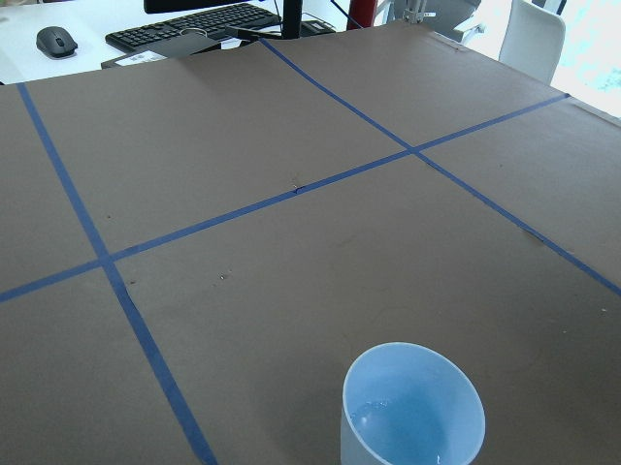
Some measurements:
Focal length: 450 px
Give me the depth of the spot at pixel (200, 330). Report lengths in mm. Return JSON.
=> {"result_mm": 360}
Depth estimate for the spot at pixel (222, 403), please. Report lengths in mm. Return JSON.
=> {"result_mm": 317}
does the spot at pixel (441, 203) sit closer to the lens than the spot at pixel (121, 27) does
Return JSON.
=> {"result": true}
